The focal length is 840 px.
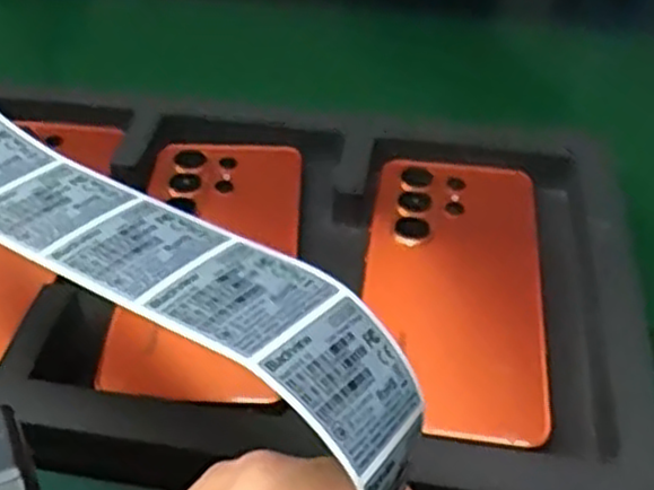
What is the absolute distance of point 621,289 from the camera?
0.355 m

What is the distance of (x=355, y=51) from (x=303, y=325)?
1461mm

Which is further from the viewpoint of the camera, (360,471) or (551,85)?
(551,85)

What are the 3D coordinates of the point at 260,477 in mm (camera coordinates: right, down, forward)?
(-17, 60, 215)

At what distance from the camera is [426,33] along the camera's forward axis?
1652 mm

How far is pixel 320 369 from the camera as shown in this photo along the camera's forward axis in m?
0.200

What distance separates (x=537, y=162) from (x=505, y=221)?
5.1cm

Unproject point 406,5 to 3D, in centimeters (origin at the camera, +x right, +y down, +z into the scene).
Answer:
(14.9, -45.4, 158.9)

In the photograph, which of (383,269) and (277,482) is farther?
(383,269)

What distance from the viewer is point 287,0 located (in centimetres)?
159.7

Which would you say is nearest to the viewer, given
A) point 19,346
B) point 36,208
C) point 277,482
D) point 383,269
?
point 277,482

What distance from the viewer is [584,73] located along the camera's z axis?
175.8cm

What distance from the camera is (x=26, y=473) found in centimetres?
20.0

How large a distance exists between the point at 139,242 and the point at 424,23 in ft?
4.859

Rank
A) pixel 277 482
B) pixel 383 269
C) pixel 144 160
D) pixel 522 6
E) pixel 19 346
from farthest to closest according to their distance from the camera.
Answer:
pixel 522 6 > pixel 144 160 > pixel 383 269 > pixel 19 346 > pixel 277 482

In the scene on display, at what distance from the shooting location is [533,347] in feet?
1.137

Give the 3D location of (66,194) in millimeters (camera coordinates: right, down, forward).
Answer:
(-80, -15, 254)

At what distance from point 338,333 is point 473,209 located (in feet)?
0.722

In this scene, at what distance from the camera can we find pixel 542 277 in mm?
376

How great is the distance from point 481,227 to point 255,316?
0.219 m

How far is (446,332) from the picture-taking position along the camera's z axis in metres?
0.350

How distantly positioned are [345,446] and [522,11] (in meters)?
1.578

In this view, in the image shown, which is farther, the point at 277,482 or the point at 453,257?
the point at 453,257
